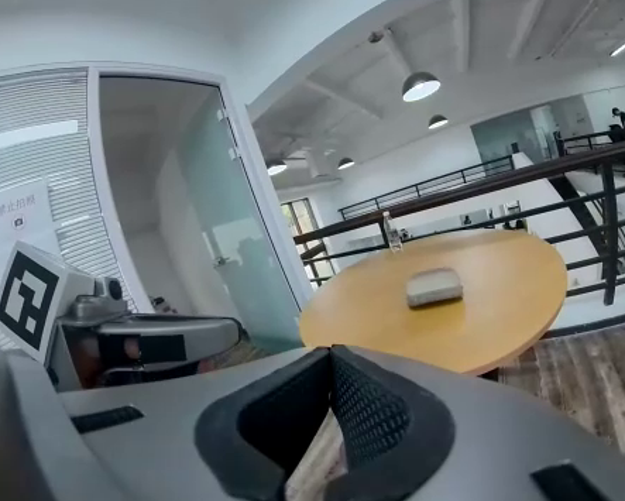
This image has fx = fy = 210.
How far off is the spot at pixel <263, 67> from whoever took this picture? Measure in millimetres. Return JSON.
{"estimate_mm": 1362}
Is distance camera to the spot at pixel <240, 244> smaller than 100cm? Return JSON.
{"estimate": false}
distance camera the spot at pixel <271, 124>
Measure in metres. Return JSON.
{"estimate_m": 4.384}
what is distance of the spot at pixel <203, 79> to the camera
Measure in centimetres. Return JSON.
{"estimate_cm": 126.6}
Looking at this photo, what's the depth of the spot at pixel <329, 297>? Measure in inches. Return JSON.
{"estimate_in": 36.6}
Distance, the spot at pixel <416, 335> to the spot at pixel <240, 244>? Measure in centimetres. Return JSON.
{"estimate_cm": 153.3}
